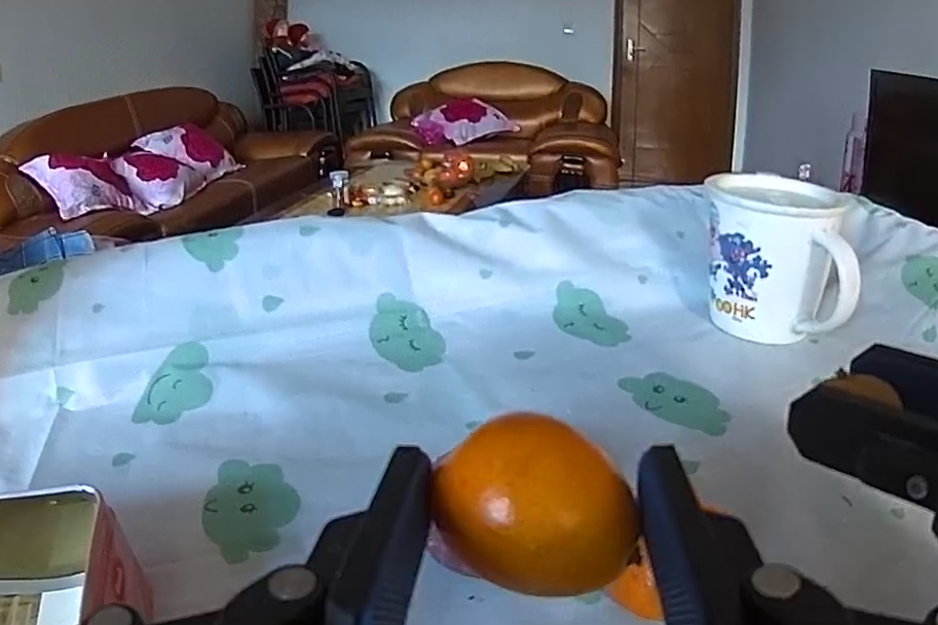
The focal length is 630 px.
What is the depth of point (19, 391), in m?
0.282
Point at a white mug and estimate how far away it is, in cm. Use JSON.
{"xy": [777, 229], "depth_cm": 36.0}
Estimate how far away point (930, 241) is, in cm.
44.1
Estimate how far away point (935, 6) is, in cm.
157.8
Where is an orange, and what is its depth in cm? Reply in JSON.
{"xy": [531, 503], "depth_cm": 10.5}
